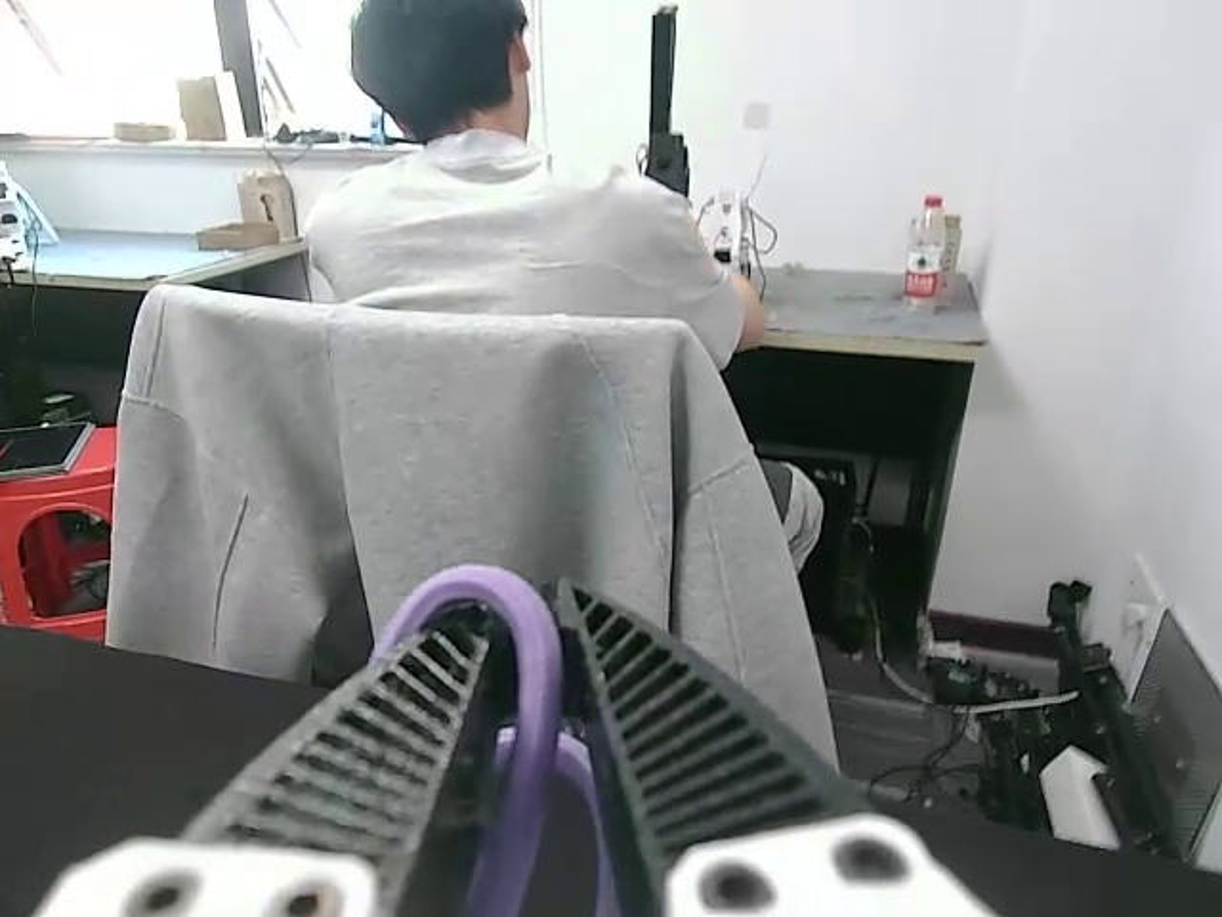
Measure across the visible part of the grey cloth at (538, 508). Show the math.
Real span ≈ 55.4 cm
Opposite edges: (121, 446), (786, 546)
Span in the image = sqrt((786 - 121)^2 + (546 - 446)^2) = 672 px
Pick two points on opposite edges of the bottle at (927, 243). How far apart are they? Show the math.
Real span ≈ 19.3 cm
Opposite edges: (920, 305), (933, 195)
Span in the image = sqrt((933 - 920)^2 + (305 - 195)^2) = 111 px
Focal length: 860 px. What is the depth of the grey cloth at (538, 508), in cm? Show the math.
Depth = focal length * real span / span in the image = 860 * 55.4 / 672 = 70.9 cm
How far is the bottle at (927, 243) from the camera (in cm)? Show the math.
Depth = focal length * real span / span in the image = 860 * 19.3 / 111 = 149.5 cm
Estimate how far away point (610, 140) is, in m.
1.841
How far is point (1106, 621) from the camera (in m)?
1.549
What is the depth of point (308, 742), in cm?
9.4
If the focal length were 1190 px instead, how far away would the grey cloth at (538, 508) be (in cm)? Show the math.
Depth = focal length * real span / span in the image = 1190 * 55.4 / 672 = 98.1 cm
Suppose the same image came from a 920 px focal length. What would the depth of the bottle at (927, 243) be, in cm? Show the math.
Depth = focal length * real span / span in the image = 920 * 19.3 / 111 = 160.0 cm
